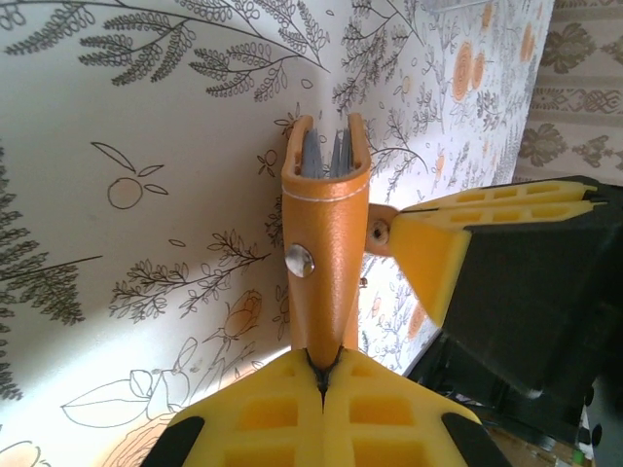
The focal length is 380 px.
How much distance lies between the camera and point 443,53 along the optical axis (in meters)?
0.23

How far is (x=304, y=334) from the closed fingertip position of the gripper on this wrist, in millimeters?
19

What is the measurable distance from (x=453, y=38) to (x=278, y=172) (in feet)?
0.58

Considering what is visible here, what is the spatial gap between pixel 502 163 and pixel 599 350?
42.8 cm

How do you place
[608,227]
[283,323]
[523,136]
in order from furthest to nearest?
[523,136]
[283,323]
[608,227]

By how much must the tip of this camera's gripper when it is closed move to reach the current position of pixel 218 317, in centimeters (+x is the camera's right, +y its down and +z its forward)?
(-3.5, -0.6, 3.6)

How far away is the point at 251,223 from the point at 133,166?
1.84 inches

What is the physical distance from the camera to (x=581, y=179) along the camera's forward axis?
0.14 metres

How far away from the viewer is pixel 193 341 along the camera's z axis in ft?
0.40

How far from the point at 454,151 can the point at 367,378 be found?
0.867ft

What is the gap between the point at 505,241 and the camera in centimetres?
10.4

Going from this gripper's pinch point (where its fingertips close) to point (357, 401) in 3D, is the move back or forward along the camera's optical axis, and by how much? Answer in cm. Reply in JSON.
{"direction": "back", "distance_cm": 2.6}

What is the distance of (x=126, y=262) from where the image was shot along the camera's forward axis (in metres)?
0.10

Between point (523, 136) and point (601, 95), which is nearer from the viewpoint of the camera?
point (601, 95)

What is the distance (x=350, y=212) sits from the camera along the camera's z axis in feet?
0.22

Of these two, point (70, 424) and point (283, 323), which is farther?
point (283, 323)

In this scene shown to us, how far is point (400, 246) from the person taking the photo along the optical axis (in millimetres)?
138

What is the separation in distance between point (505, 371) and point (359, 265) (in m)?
0.07

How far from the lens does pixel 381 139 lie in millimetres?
194

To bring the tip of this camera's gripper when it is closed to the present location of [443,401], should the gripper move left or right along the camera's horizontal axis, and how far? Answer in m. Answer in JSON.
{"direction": "right", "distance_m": 0.021}

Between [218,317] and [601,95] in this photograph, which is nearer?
[218,317]

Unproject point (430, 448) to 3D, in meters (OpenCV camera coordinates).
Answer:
(0.017, 0.032, 0.056)

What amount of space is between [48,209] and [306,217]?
56 mm

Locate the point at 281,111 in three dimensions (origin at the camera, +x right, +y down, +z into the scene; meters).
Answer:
(-0.011, -0.042, 0.129)

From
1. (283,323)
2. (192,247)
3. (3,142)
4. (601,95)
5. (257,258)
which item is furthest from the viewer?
(601,95)

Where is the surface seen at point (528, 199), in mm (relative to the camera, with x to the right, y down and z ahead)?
(72, -12, 126)

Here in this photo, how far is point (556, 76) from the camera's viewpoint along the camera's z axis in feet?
1.88
